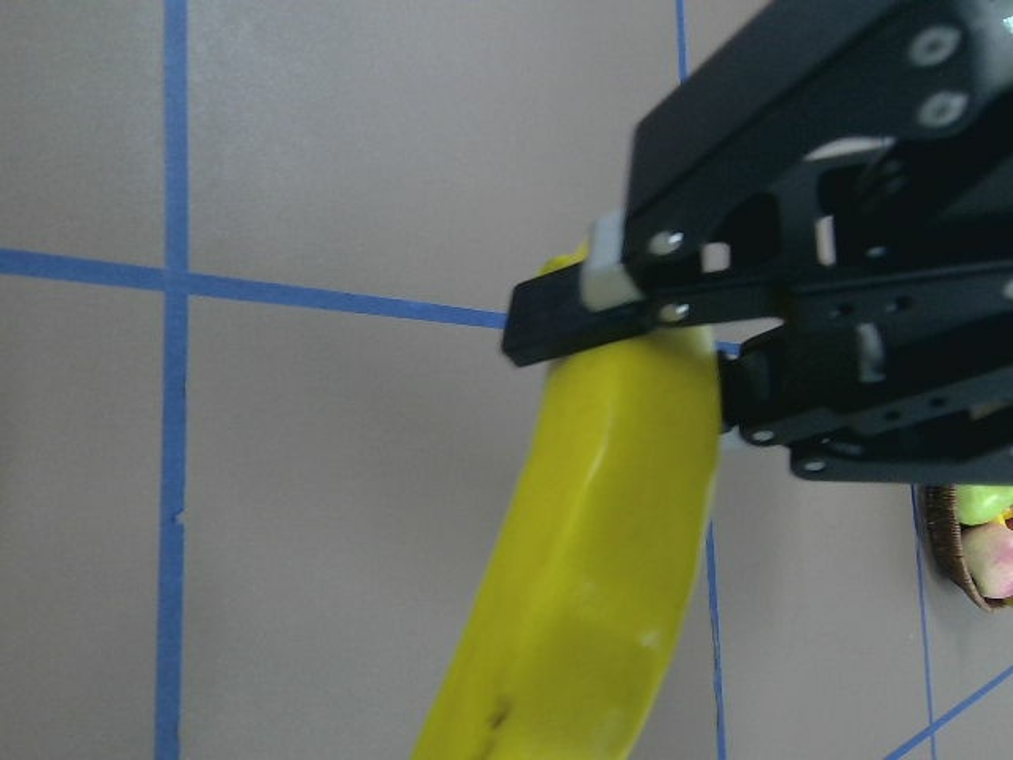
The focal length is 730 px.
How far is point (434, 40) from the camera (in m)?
0.434
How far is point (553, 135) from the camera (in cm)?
49.4
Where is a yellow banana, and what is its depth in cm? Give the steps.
Pixel: (567, 642)
Edges: (503, 524), (691, 591)
Size in pixels = √((691 - 503)² + (591 - 524)²) = 200 px
Actual size ≈ 4.7 cm
Distance from the camera = focal length × actual size / size in pixels = 730 × 4.7 / 200 = 17.2 cm
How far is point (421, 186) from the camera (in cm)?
41.8
